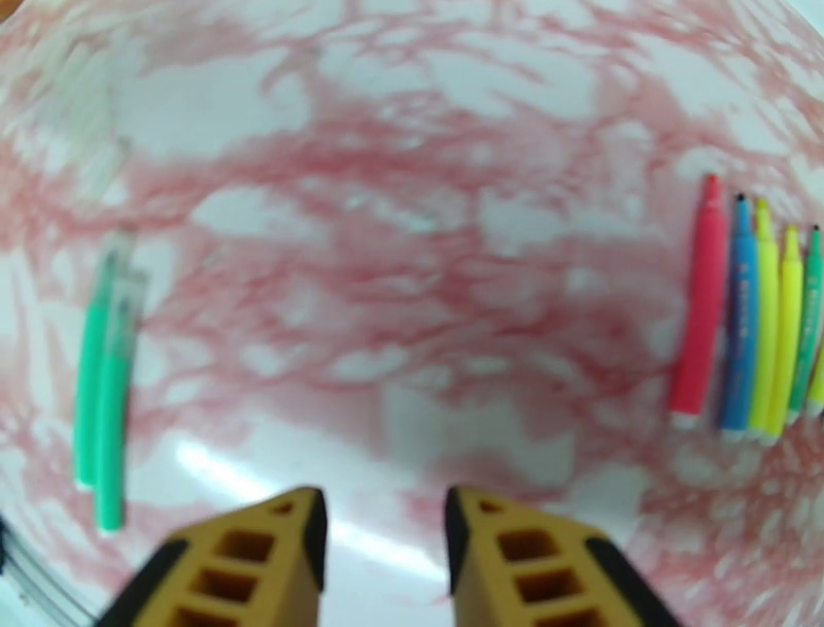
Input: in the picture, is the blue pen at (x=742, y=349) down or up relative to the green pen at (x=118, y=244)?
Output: down
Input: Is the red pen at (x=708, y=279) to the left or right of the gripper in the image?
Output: right
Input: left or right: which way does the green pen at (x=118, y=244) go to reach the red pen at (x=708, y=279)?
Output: right
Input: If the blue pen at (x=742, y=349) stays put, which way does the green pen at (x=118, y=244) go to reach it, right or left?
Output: right
